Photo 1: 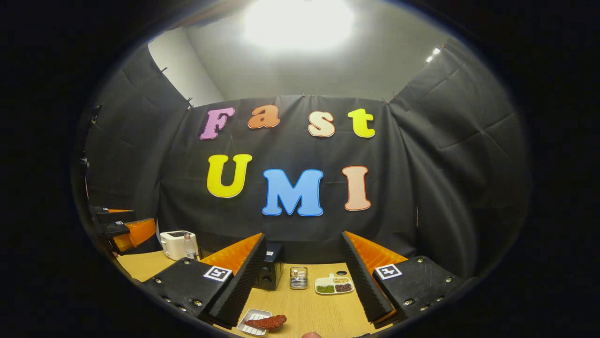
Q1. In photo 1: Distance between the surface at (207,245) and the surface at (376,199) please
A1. 114.8 cm

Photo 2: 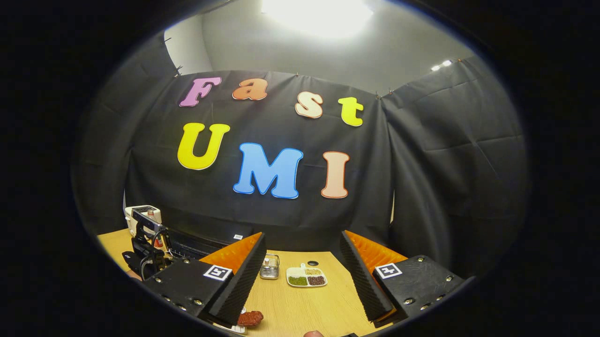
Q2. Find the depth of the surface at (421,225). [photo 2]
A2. 57.2 cm

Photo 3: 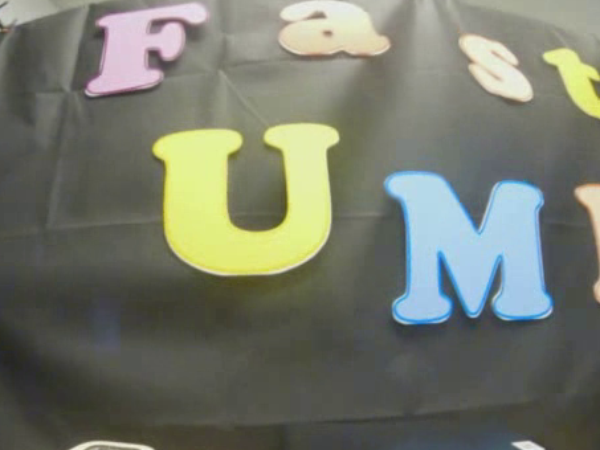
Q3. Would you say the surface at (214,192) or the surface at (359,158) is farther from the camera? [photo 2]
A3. The surface at (359,158)

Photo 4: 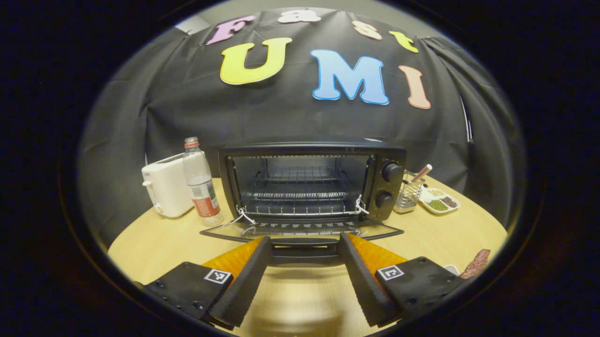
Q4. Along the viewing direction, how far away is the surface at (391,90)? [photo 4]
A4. 51.3 cm

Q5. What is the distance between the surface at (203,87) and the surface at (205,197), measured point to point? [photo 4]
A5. 59.9 cm

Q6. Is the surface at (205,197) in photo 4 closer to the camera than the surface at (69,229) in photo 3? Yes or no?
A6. Yes

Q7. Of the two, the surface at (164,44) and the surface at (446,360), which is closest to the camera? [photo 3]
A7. The surface at (446,360)

